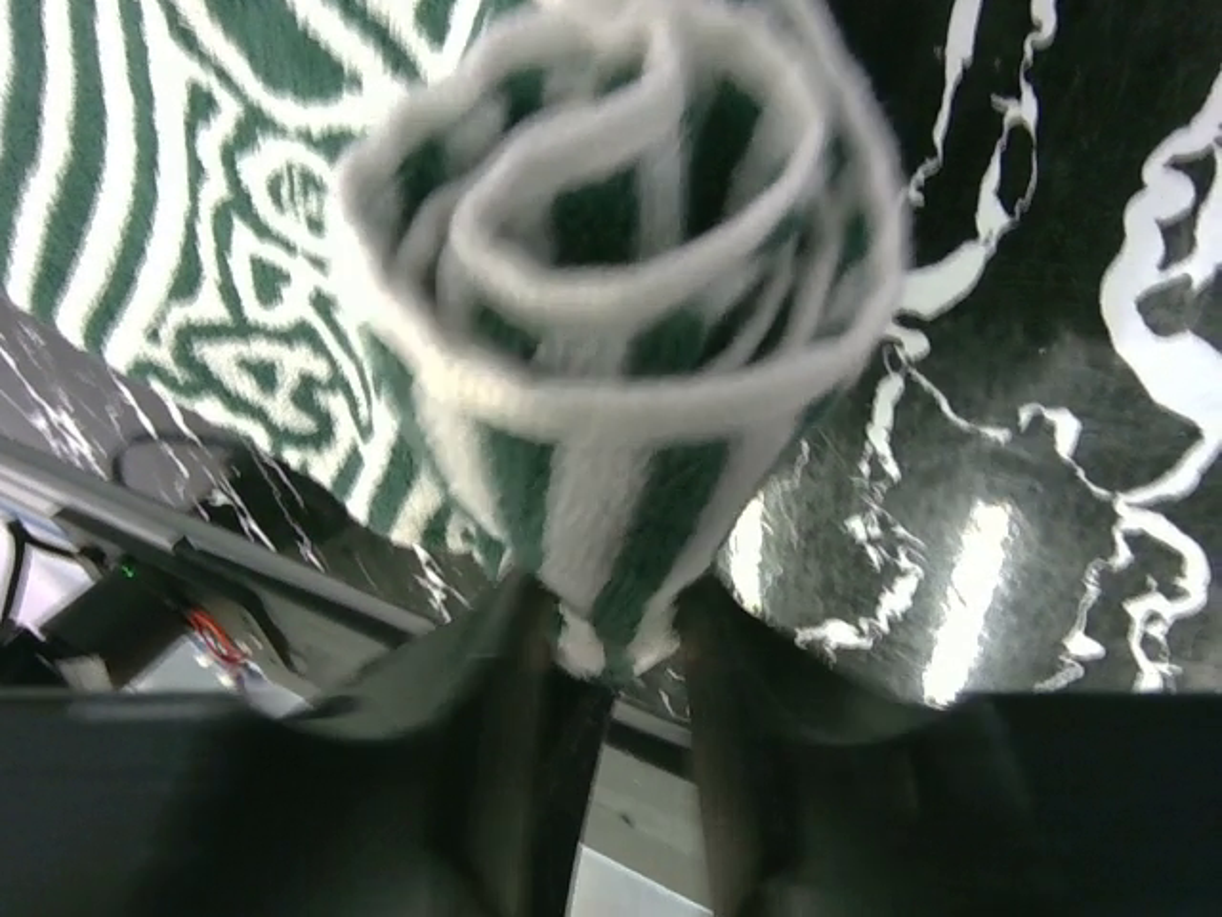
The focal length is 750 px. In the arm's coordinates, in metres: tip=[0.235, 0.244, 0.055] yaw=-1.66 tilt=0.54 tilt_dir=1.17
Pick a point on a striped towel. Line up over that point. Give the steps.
Striped towel: at (617, 239)
Going straight down, the gripper lands at: (706, 436)
Offset right in the image ~ 0.007 m, after correcting for the viewing angle (in raw pixels, the point is left of the landing spot)
Offset up in the image ~ 0.073 m
Image right, in the arm's axes = (cos(yaw), sin(yaw)) = (cos(-1.66), sin(-1.66)) = (-0.089, -0.996)
Image up, in the arm's axes = (-sin(yaw), cos(yaw)) = (0.996, -0.089)
Move = offset right * image right + offset up * image up = 0.007 * (-0.089, -0.996) + 0.073 * (0.996, -0.089) = (0.072, -0.013) m
Goal = tip + move = (0.235, 0.244) + (0.072, -0.013) = (0.307, 0.231) m
Distance to move = sqrt(0.072**2 + (-0.013)**2) = 0.073 m
Lined up before moving (within 0.02 m)? 0.073 >= 0.02, so no
